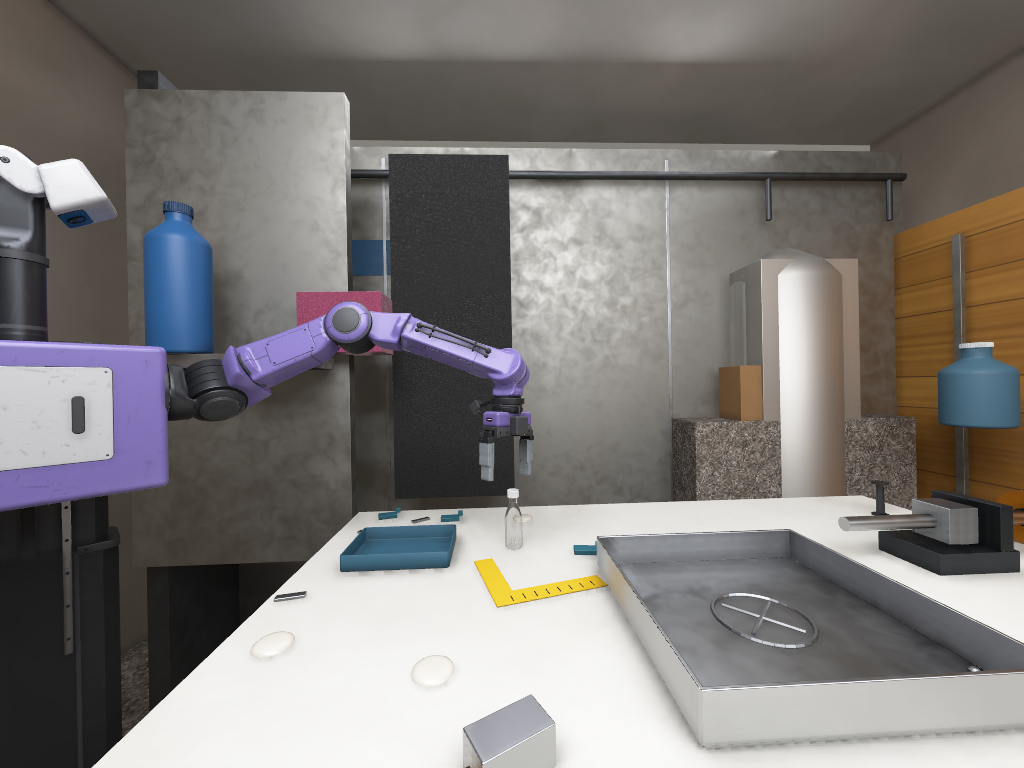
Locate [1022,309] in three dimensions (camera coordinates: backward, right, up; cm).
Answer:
(-144.3, 185.4, 27.1)

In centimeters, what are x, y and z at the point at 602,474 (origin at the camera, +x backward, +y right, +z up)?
(-183.3, 41.7, -41.7)

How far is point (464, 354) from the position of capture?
31.52 inches

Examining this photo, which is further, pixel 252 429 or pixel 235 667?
pixel 252 429

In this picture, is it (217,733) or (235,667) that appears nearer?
(217,733)

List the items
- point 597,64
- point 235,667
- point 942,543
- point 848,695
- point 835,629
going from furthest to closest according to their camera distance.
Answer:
point 597,64 → point 942,543 → point 835,629 → point 235,667 → point 848,695

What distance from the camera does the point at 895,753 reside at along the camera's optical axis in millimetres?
393

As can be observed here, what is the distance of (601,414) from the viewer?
1833mm

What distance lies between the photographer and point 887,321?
74.74 inches

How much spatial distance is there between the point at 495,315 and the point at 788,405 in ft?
4.111

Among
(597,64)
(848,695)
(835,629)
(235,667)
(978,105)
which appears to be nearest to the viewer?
(848,695)

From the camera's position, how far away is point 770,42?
168.6 centimetres

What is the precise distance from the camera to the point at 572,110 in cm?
208.4

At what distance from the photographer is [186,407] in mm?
720

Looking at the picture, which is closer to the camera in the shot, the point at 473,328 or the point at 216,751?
the point at 216,751

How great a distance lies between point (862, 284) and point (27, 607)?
9.569ft

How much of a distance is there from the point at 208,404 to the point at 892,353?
8.719ft

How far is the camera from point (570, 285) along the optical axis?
5.992ft

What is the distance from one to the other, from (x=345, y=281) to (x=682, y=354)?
1462 mm

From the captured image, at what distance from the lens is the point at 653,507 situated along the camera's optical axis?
3.843 ft

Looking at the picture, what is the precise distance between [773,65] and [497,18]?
4.181ft

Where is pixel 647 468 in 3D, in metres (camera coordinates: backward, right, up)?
(-1.843, 0.628, -0.392)

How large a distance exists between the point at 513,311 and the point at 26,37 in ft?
6.405
